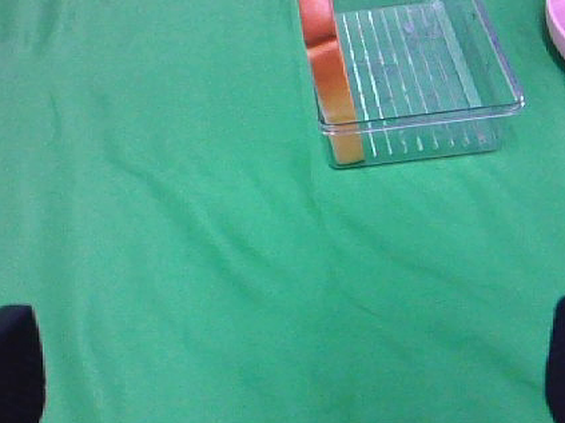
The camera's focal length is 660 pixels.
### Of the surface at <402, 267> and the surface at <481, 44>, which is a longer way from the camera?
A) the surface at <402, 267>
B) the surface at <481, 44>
B

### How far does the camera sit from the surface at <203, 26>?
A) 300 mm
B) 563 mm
B

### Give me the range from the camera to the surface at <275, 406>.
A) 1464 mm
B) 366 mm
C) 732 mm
B

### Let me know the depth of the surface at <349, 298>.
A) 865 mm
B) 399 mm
B

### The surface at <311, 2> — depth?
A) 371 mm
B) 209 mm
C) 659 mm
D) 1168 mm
A

